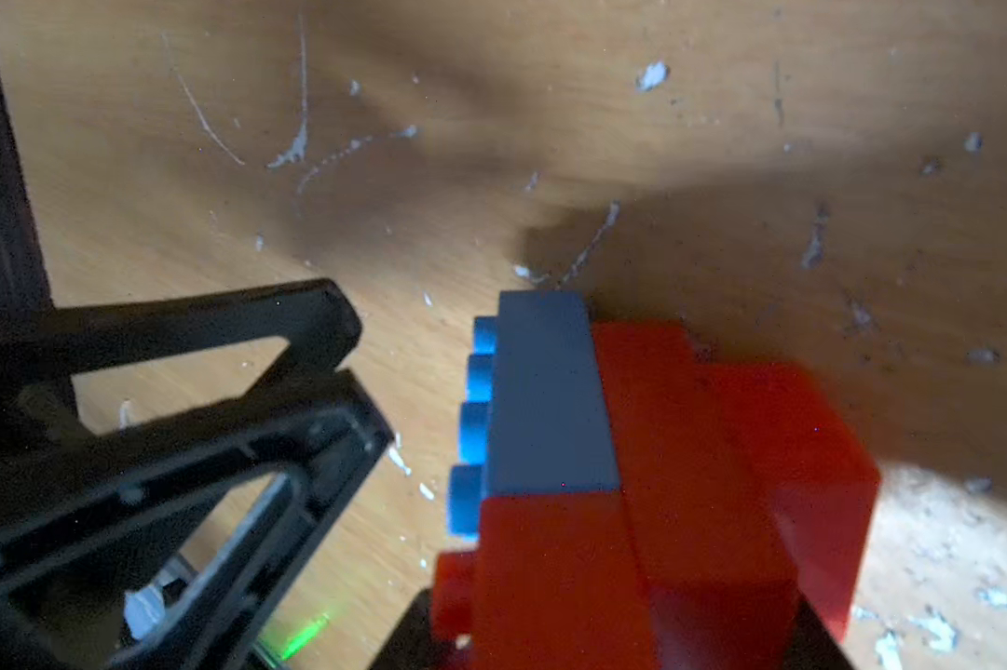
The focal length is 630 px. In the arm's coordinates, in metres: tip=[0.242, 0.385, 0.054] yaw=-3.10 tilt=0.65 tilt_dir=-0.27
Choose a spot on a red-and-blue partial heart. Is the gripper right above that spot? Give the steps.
Red-and-blue partial heart: at (611, 512)
Where the gripper would land: (718, 466)
Offset right in the picture ≈ 0.006 m, ignoring height (the point only appears left of the landing spot because of the viewpoint)
Offset up in the picture ≈ 0.023 m, ignoring height (the point only appears below the landing spot because of the viewpoint)
Picture right, in the arm's axes = (cos(yaw), sin(yaw)) = (cos(-3.10), sin(-3.10)) = (-0.999, -0.042)
Picture up, in the arm's axes = (-sin(yaw), cos(yaw)) = (0.042, -0.999)
Move = offset right × picture right + offset up × picture up = 0.006 × (-0.999, -0.042) + 0.023 × (0.042, -0.999) = (-0.005, -0.023) m
Goal = tip + move = (0.242, 0.385) + (-0.005, -0.023) = (0.237, 0.362) m
Length of the move = √((-0.005)² + (-0.023)²) = 0.024 m
Lined up (within 0.02 m)? 0.024 ≥ 0.02, so no
